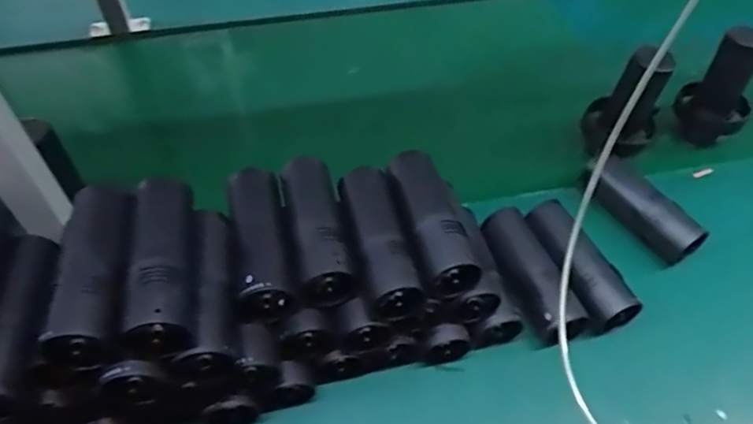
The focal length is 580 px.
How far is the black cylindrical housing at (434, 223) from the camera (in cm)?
59.9
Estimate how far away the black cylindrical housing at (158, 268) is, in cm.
51.1
